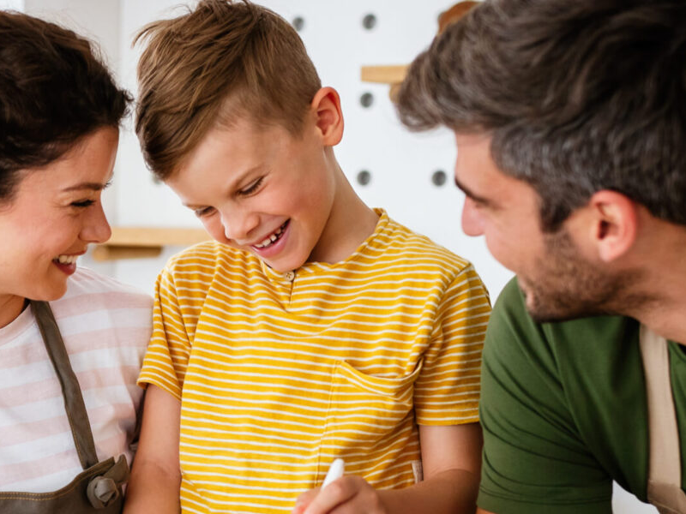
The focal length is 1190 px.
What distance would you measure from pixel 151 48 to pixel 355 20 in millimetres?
1226

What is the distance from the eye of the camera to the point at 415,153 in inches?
95.9

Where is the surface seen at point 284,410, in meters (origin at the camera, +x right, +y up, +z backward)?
(-0.06, -0.17, -1.29)

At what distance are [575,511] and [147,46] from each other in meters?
0.68

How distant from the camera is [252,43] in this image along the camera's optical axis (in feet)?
4.19

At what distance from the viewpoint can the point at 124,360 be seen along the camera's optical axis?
1426 millimetres

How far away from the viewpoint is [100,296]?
57.5 inches

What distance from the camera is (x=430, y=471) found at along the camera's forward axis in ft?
4.22

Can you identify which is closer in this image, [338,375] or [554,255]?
[554,255]

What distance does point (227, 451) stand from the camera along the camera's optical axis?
1307mm

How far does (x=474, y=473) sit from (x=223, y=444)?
277mm

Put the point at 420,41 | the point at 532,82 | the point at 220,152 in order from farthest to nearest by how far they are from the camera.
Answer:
the point at 420,41, the point at 220,152, the point at 532,82

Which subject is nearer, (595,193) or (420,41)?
(595,193)

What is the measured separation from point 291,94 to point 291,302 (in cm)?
23

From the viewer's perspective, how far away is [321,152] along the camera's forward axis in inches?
51.1

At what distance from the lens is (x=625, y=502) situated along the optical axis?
2194 millimetres

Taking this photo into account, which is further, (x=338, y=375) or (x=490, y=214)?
(x=338, y=375)

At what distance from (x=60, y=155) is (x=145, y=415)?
0.34 metres

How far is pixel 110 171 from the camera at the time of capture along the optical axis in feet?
4.33

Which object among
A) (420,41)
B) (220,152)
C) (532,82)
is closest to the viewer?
(532,82)

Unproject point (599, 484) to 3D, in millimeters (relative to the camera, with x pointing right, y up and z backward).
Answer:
(264, -236, -1253)

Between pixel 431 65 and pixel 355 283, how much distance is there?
32 centimetres

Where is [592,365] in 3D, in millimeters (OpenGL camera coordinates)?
(240, -105, -1170)
